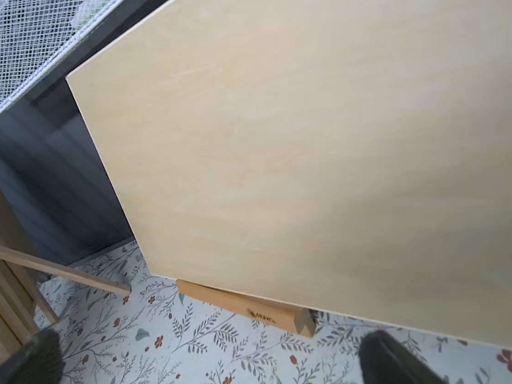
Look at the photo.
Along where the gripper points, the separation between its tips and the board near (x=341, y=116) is 0.148m.
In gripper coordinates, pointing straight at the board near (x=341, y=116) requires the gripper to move up.
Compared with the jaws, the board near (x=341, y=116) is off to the right.
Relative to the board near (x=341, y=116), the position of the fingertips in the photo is lower.
